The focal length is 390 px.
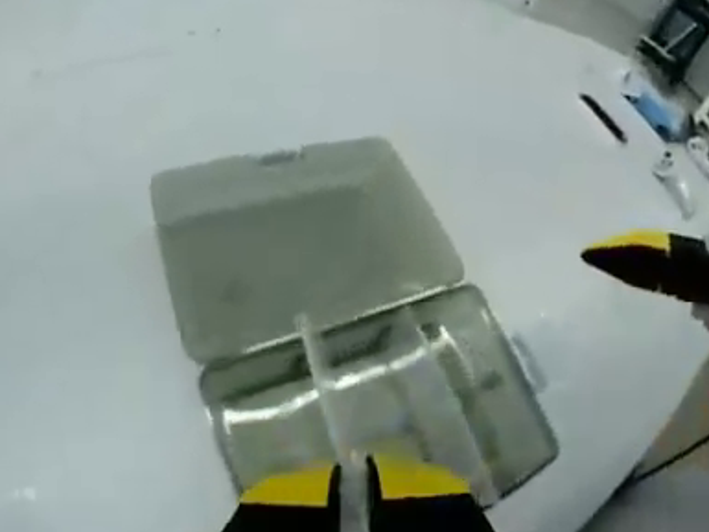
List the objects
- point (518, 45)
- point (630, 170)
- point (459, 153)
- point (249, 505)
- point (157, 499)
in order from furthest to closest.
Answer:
point (518, 45)
point (630, 170)
point (459, 153)
point (157, 499)
point (249, 505)

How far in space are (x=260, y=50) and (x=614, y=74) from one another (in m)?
0.956

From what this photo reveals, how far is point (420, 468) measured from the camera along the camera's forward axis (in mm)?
91

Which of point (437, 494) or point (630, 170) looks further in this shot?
point (630, 170)

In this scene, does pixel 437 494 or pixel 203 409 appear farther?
pixel 203 409

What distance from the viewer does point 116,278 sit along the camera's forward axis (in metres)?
0.217

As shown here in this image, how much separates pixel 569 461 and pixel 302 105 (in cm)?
37.4

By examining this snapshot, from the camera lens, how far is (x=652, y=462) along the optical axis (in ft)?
0.767

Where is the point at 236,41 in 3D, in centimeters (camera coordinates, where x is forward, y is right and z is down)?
(38.7, -13.4, -26.3)

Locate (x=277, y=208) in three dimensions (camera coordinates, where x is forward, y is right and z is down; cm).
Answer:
(23.4, -4.7, -3.5)

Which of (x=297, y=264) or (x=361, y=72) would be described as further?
(x=361, y=72)

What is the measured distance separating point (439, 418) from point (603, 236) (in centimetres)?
31.4

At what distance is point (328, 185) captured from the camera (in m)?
0.252

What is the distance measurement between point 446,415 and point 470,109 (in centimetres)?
35.9

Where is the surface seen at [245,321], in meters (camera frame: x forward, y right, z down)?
(0.192, -0.055, 0.028)

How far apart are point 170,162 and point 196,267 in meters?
0.126

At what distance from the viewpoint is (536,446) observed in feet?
0.605

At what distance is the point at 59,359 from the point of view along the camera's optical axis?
0.180 m

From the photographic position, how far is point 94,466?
0.158 m

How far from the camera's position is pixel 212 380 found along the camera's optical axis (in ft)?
0.538

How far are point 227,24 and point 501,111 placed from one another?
1.181 feet

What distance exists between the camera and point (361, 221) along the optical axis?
24.3 cm

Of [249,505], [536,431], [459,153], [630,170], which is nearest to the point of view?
[249,505]
